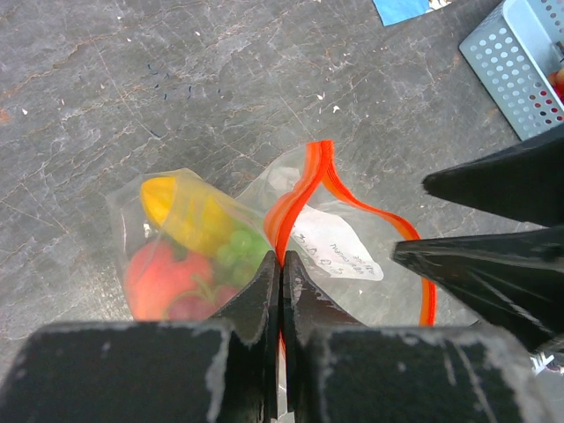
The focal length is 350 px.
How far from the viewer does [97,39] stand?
1.130 ft

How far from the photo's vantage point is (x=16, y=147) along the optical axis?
31.5cm

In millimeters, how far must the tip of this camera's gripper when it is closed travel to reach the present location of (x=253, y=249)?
160

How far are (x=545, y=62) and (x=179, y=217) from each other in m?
0.66

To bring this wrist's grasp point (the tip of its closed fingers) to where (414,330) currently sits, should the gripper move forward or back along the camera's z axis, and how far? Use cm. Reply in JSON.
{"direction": "back", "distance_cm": 11.6}

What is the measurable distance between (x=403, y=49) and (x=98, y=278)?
476 mm

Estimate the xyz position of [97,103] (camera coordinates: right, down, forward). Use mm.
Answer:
(-190, -107, 341)

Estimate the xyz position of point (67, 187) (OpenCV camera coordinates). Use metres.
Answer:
(-0.211, -0.023, 0.327)

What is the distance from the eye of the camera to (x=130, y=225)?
344 millimetres

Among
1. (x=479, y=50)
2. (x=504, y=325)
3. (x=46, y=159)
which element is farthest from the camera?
(x=479, y=50)

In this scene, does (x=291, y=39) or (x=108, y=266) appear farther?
(x=291, y=39)

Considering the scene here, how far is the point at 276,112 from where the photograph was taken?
0.41 meters

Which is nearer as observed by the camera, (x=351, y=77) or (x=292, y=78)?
(x=292, y=78)

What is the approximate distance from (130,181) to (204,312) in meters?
0.16

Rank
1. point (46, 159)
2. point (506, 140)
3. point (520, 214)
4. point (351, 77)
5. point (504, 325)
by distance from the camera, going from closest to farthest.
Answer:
point (504, 325) < point (520, 214) < point (46, 159) < point (351, 77) < point (506, 140)

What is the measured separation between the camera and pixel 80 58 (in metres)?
0.34

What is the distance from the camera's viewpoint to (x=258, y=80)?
0.40 m

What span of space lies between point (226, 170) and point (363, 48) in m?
0.25

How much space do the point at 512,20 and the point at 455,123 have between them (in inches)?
9.02

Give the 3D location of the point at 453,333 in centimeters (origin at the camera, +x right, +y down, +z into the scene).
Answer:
(1.6, 1.2, 3.3)

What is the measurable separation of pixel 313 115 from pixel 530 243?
320mm

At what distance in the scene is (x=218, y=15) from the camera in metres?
0.39

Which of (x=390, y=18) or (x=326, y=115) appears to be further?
(x=390, y=18)

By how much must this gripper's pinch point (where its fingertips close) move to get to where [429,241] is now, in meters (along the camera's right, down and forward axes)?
(0.075, -0.003, 0.027)

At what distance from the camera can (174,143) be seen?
36.4 cm

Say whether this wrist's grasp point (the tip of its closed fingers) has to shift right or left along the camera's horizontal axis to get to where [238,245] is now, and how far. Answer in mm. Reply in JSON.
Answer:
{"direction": "left", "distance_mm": 41}

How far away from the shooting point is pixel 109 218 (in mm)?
338
